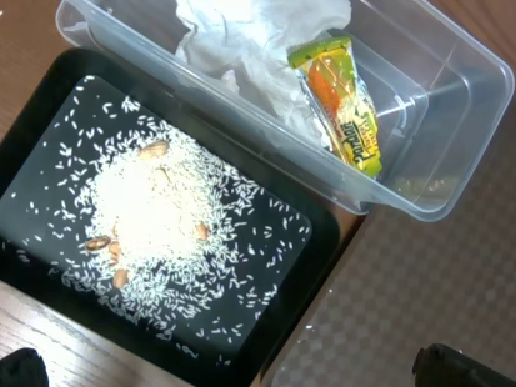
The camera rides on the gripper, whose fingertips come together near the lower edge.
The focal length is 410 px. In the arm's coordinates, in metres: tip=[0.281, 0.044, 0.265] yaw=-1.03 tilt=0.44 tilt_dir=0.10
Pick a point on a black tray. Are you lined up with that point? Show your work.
Black tray: at (226, 366)
Where the gripper would land: (165, 245)
Offset right in the picture ≈ 0.056 m
Offset up in the picture ≈ -0.113 m
Picture right, in the arm's axes = (cos(yaw), sin(yaw)) = (cos(-1.03), sin(-1.03)) = (0.515, -0.857)
Picture up, in the arm's axes = (-sin(yaw), cos(yaw)) = (0.857, 0.515)
Move = offset right × picture right + offset up × picture up = 0.056 × (0.515, -0.857) + (-0.113) × (0.857, 0.515) = (-0.068, -0.106) m
New position = tip + move = (0.281, 0.044) + (-0.068, -0.106) = (0.213, -0.062) m
Distance to move = √((-0.068)² + (-0.106)²) = 0.126 m
Lined up (within 0.02 m)? 0.126 ≥ 0.02, so no
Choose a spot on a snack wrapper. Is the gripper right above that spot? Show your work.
Snack wrapper: at (320, 61)
Where the gripper would land: (165, 245)
Offset right in the picture ≈ 0.121 m
Offset up in the picture ≈ 0.155 m
Picture right, in the arm's axes = (cos(yaw), sin(yaw)) = (cos(-1.03), sin(-1.03)) = (0.515, -0.857)
Picture up, in the arm's axes = (-sin(yaw), cos(yaw)) = (0.857, 0.515)
Move = offset right × picture right + offset up × picture up = 0.121 × (0.515, -0.857) + 0.155 × (0.857, 0.515) = (0.195, -0.024) m
New position = tip + move = (0.281, 0.044) + (0.195, -0.024) = (0.476, 0.020) m
Distance to move = √(0.195² + (-0.024)²) = 0.196 m
Lined up (within 0.02 m)? 0.196 ≥ 0.02, so no
